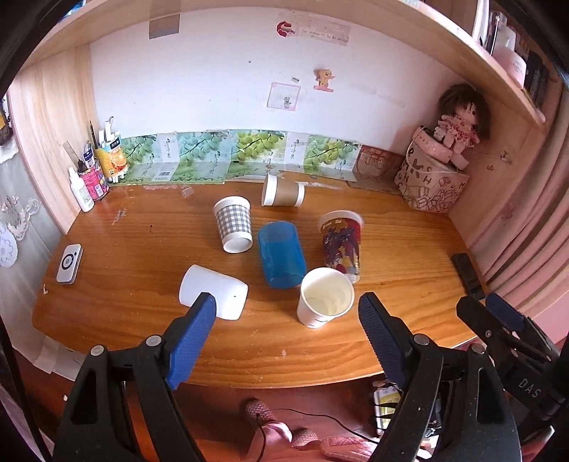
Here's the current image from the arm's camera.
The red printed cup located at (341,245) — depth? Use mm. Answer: ~360 millimeters.
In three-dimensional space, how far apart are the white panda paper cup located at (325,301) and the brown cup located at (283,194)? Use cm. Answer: ~24.2 centimeters.
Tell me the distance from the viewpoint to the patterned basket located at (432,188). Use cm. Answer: ~51.4 centimeters.
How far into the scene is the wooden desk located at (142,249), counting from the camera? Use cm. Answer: ~36.7 centimeters.
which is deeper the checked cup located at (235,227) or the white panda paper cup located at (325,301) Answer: The checked cup.
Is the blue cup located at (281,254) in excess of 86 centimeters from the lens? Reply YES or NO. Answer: NO.
